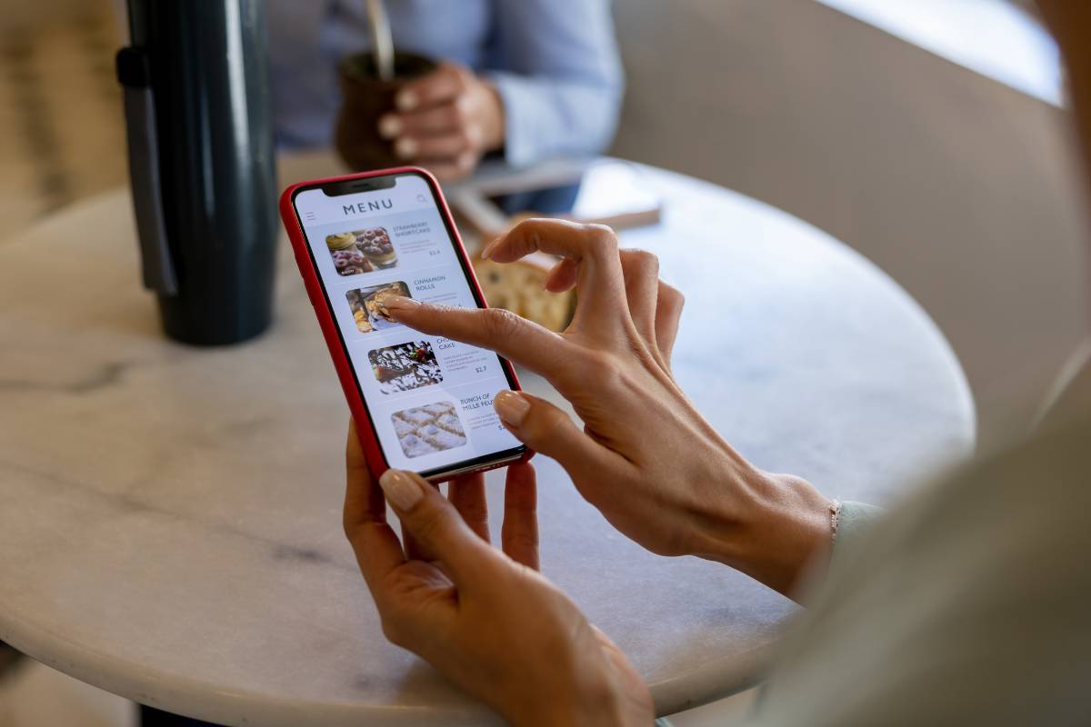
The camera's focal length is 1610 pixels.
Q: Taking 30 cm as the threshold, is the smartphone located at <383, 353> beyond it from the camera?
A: Yes
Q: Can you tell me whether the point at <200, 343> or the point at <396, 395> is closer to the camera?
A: The point at <396, 395>
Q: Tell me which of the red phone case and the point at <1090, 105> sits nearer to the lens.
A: The point at <1090, 105>
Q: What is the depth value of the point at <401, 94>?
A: 110.8 cm
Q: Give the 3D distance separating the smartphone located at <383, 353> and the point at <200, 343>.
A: 22.8 cm
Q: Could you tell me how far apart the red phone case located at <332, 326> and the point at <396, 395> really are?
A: 4.5 cm
